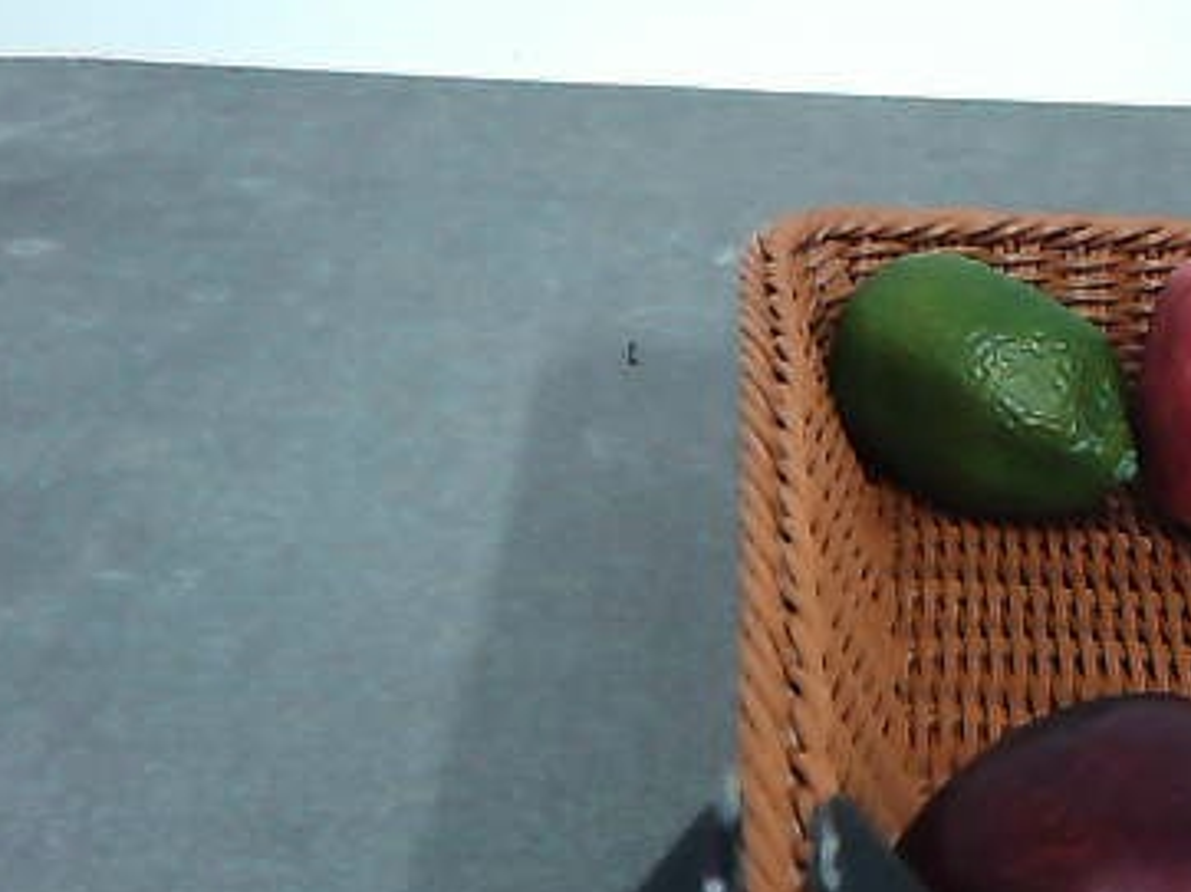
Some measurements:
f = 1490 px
the green fruit, width
Reply in plain English.
That'd be about 57 millimeters.
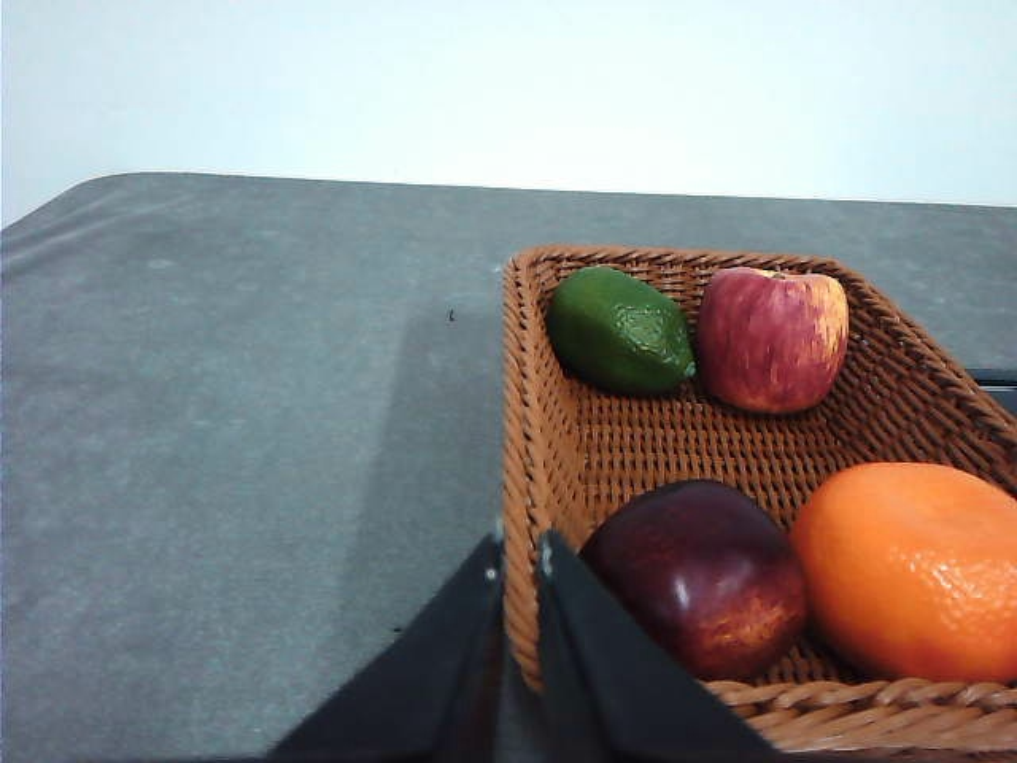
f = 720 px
the apple at pixel (x=771, y=329), width
Reply in plain English.
That'd be about 69 millimeters.
